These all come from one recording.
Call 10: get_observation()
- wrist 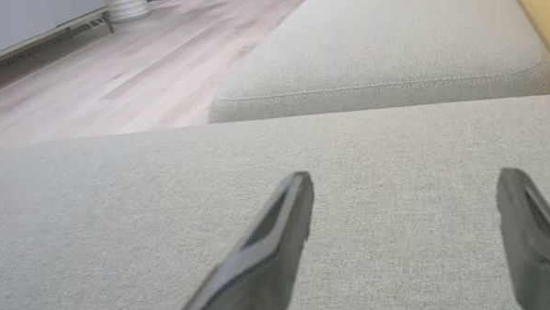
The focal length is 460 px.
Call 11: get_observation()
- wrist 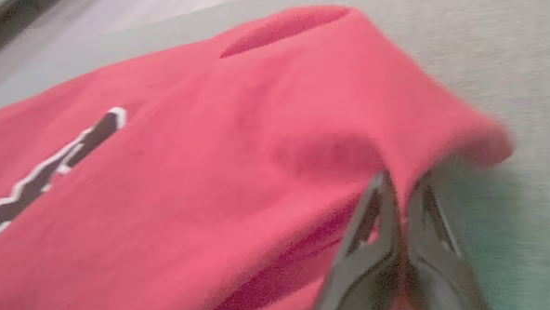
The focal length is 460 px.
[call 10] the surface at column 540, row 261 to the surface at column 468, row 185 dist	256 millimeters
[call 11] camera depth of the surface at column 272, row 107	148 millimeters
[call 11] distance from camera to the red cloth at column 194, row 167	148 millimeters
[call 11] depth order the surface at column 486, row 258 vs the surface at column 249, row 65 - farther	the surface at column 249, row 65
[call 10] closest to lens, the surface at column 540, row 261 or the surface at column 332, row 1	the surface at column 540, row 261
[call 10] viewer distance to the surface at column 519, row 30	689 millimeters
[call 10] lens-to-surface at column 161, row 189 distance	439 millimeters
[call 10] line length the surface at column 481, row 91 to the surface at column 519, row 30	186 millimeters
